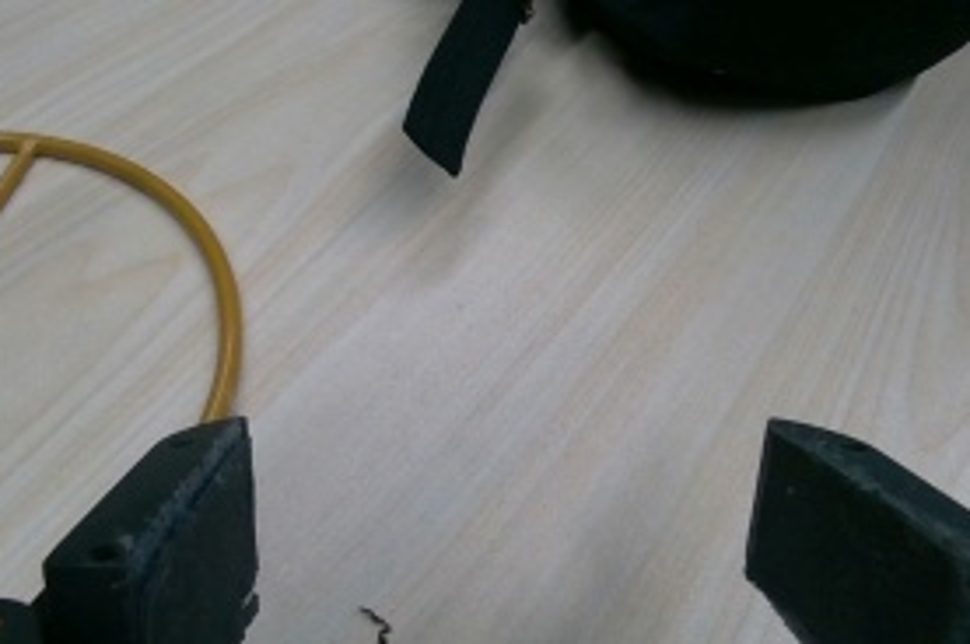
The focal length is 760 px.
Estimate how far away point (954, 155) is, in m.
0.215
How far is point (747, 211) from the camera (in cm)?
20.0
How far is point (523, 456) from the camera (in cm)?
16.0
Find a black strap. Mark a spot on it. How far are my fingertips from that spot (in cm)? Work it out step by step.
Where the fingertips would meet: pixel (502, 470), depth ≈ 11.4 cm
Black strap: pixel (467, 61), depth ≈ 18.8 cm
Forward = object depth - fingertip depth = 18.8 - 11.4 = 7.4 cm
Right of the fingertips ≈ -0.2 cm
Down from the fingertips ≈ -9.7 cm
Total distance = sqrt(forward^2 + right^2 + down^2) = sqrt(7.4^2 + (-0.2)^2 + (-9.7)^2) = 12.2 cm
